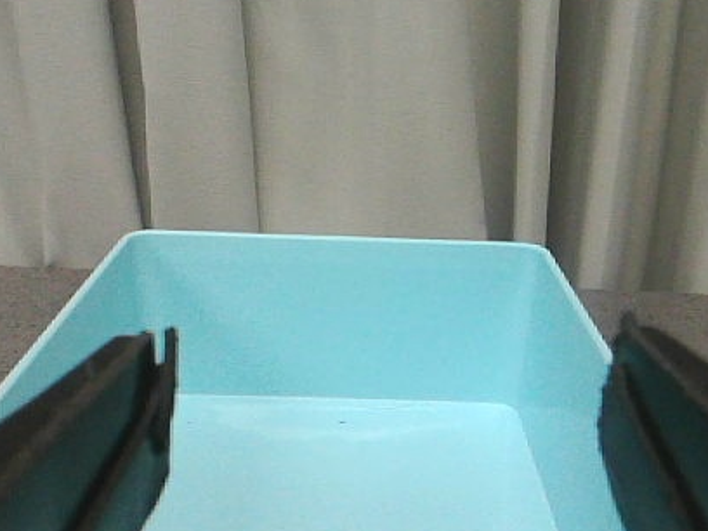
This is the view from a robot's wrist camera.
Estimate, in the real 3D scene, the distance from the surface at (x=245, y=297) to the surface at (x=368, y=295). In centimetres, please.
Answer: They're about 7 centimeters apart.
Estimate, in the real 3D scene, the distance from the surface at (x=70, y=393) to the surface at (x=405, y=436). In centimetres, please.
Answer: They're about 41 centimeters apart.
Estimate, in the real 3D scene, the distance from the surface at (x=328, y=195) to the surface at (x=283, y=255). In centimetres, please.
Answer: They're about 20 centimeters apart.
